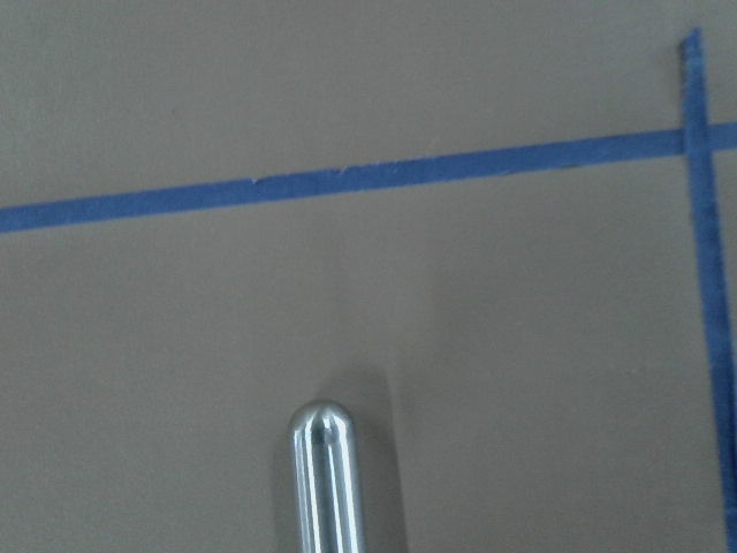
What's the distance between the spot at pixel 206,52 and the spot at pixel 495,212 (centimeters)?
13.5 centimeters
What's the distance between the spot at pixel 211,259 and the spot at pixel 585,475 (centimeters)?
16.7 centimeters
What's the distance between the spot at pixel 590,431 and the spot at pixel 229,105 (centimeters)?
19.0 centimeters
